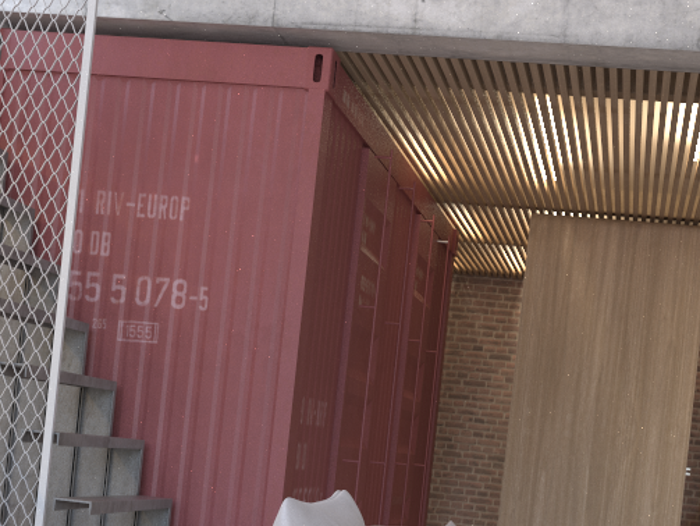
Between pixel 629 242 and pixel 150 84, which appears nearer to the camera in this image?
pixel 150 84

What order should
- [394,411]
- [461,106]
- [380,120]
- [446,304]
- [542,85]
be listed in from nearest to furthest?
[542,85] → [461,106] → [380,120] → [394,411] → [446,304]

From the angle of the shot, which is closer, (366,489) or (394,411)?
(366,489)

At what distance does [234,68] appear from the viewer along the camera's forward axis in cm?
686

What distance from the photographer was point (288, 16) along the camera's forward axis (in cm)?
673

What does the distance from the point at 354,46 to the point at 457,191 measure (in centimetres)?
332

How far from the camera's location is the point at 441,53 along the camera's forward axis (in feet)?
22.3

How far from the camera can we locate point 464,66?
7091mm

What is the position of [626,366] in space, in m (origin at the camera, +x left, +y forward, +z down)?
(-2.25, 9.83, 0.83)

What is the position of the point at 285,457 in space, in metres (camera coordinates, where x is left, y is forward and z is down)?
(0.34, 6.43, 1.02)

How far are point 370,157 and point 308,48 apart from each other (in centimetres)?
116

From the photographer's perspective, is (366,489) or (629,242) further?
(629,242)

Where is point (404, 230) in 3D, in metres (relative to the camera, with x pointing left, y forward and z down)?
(-0.40, 9.17, -0.23)

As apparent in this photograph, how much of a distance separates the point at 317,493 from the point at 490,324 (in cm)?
719

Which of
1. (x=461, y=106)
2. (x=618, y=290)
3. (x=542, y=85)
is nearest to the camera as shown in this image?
(x=542, y=85)

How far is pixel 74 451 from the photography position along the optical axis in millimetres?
6592

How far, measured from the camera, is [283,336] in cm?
655

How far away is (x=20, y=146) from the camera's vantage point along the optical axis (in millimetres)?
7091

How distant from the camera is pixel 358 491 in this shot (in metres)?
8.08

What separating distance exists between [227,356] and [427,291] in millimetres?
3839

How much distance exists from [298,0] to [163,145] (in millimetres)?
1052

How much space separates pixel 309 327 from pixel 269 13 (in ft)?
5.41

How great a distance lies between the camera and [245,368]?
6.59 metres
